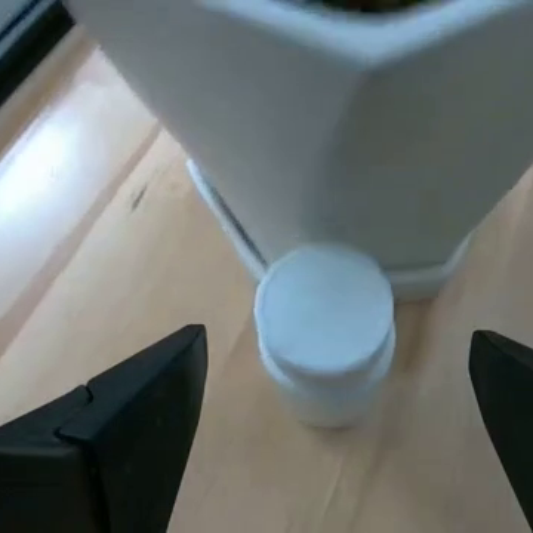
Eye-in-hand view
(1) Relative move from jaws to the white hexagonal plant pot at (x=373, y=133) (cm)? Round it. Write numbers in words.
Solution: right: zero centimetres / up: five centimetres / back: zero centimetres
